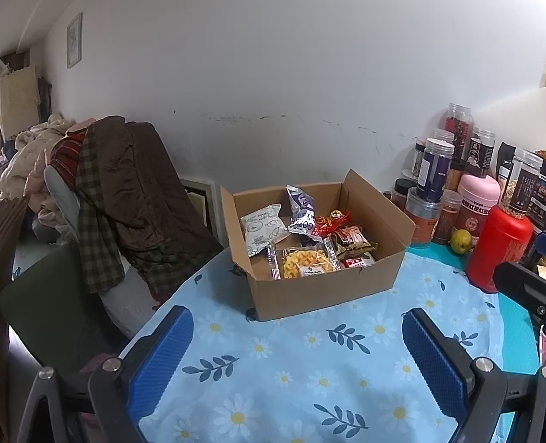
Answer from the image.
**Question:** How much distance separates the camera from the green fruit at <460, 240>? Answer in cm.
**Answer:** 46.0

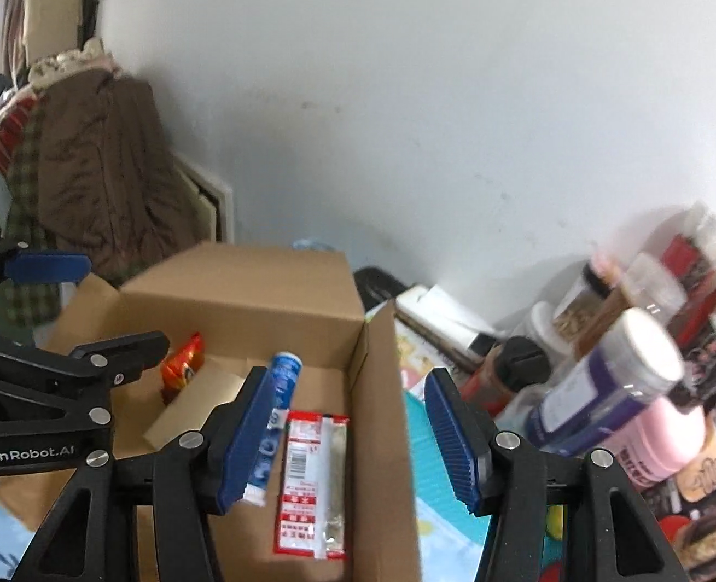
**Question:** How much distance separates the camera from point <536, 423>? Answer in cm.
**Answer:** 20.7

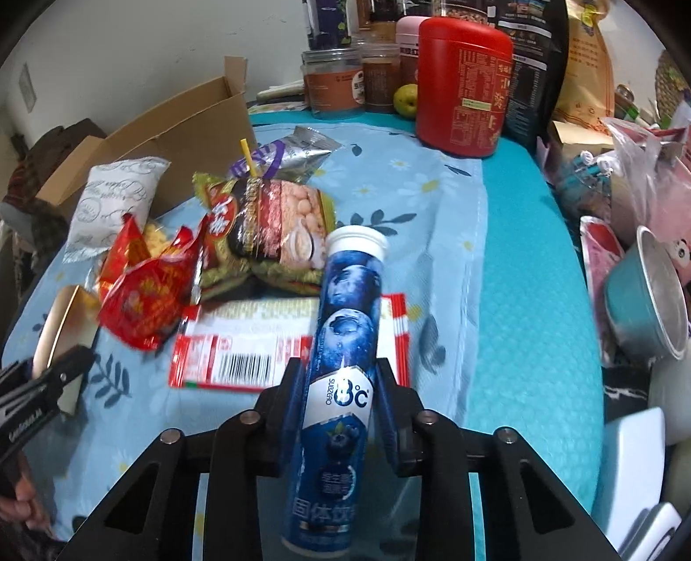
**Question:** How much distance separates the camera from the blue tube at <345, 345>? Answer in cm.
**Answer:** 9.9

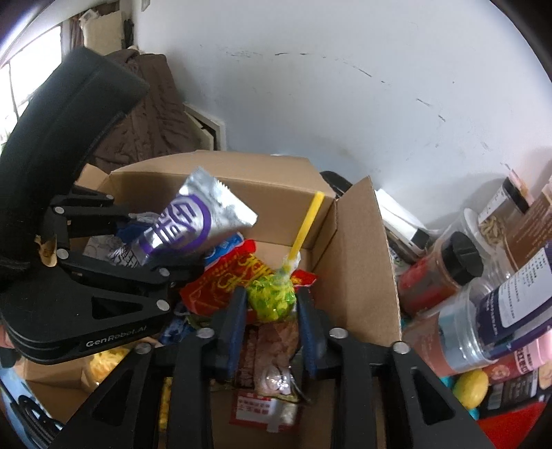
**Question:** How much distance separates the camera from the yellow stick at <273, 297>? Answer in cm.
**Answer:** 10.2

